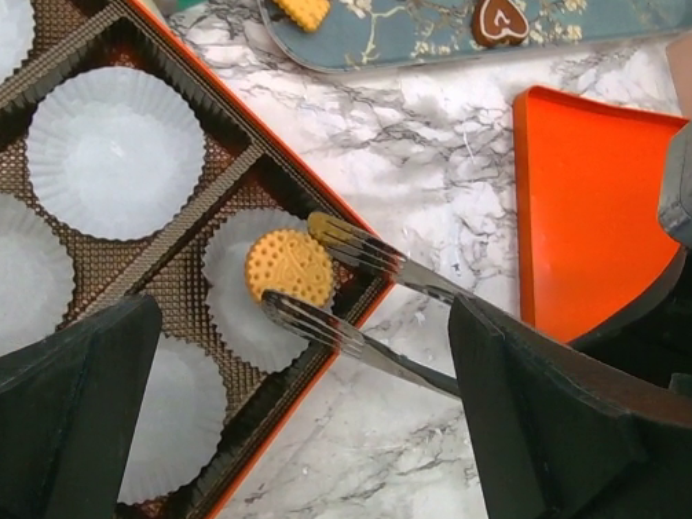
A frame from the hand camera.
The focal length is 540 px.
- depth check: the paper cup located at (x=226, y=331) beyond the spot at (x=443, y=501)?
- no
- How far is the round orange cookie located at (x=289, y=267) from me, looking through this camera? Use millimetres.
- Roughly 294 mm.
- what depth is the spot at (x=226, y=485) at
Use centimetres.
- 26.3 cm from the camera.
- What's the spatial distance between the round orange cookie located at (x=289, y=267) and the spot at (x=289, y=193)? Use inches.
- roughly 1.9 in
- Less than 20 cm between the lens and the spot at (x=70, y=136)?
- no
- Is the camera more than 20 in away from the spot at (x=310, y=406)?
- no
